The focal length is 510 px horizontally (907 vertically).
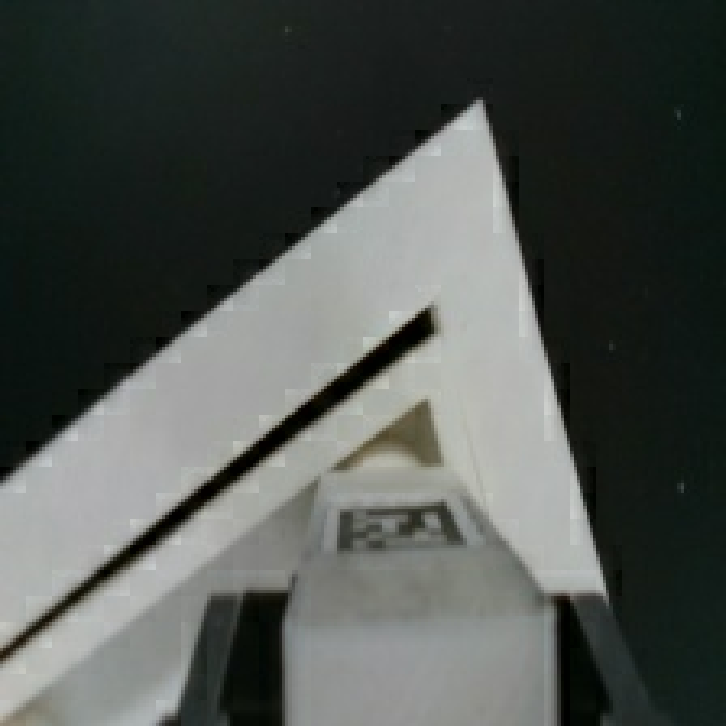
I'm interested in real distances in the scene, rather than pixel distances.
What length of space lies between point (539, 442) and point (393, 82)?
71 mm

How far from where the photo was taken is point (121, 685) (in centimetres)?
15.2

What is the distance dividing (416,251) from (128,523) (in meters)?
0.079

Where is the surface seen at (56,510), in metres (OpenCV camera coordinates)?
(-0.076, 0.021, 0.126)

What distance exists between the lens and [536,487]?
118 mm

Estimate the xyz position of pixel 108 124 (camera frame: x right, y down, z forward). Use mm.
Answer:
(-78, -39, 154)

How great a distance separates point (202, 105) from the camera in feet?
0.499

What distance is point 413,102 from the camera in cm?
14.9

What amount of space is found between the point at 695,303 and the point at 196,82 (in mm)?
148

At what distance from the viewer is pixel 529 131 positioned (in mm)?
147

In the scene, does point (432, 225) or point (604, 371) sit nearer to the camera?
point (432, 225)

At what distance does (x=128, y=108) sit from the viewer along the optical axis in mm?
153

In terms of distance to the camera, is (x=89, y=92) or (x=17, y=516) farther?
(x=89, y=92)

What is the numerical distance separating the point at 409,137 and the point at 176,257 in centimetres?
7.2

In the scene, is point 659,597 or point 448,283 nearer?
point 448,283

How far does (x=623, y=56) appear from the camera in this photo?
145 millimetres

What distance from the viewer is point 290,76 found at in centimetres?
15.1

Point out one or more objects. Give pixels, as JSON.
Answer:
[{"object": "leg", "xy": [387, 455]}]
